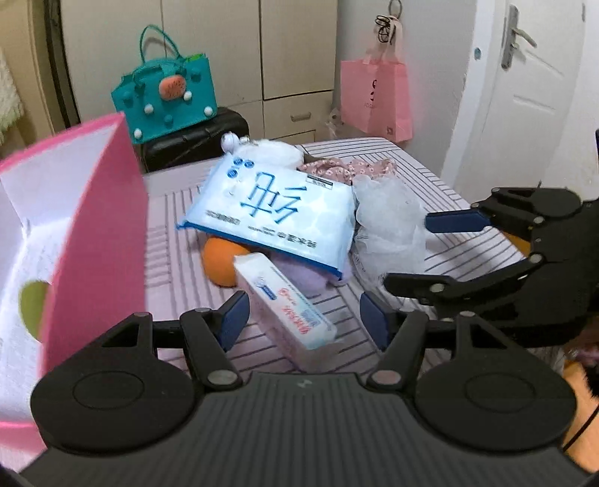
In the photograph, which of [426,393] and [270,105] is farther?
[270,105]

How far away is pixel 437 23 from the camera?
56.5cm

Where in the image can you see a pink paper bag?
[374,97]

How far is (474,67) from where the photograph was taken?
552mm

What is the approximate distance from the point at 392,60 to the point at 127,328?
968 millimetres

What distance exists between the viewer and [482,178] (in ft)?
2.89

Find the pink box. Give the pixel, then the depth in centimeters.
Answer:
[93,239], 12.6 centimeters

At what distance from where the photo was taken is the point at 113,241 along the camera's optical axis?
0.521 feet

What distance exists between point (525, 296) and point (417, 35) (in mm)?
878

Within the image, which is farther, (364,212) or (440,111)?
(440,111)

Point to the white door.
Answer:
[531,105]

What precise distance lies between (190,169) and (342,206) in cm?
23.5

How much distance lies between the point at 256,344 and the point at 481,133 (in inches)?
35.48

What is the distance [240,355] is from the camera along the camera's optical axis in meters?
0.17

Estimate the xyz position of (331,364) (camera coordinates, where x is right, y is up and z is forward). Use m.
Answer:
(0.020, -0.089, 0.171)

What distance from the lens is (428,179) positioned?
0.35 m

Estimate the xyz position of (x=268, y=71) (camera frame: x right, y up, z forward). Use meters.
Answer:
(-0.129, 0.623, 0.961)

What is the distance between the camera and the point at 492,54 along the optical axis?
1.745 ft

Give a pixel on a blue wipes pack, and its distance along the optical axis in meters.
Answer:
[277, 213], 0.205 meters

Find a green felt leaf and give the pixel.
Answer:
[32,305]

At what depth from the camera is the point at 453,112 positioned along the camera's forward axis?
0.66 meters

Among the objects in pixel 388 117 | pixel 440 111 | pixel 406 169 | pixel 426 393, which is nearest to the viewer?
pixel 426 393

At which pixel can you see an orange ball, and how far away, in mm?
(221, 262), 197 mm
